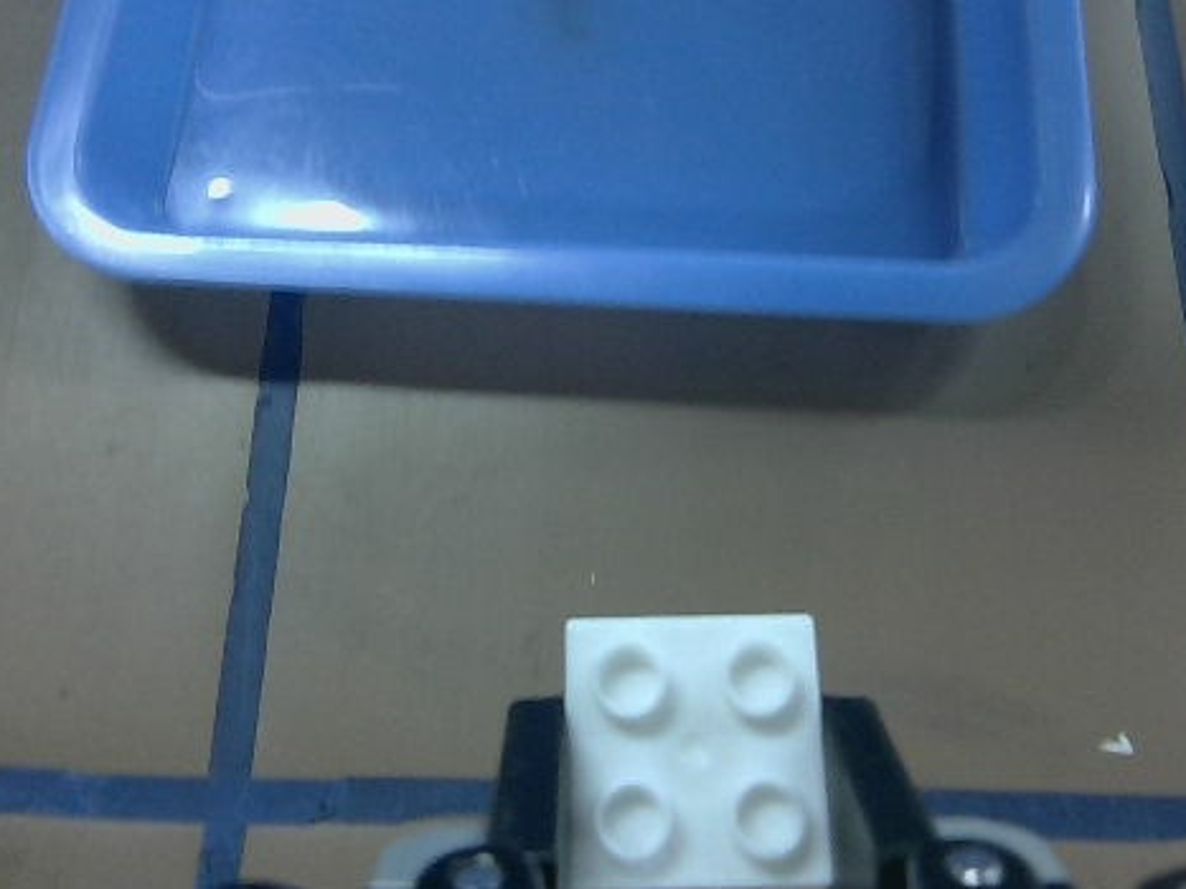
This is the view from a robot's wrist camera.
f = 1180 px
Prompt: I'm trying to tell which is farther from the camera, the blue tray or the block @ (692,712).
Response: blue tray

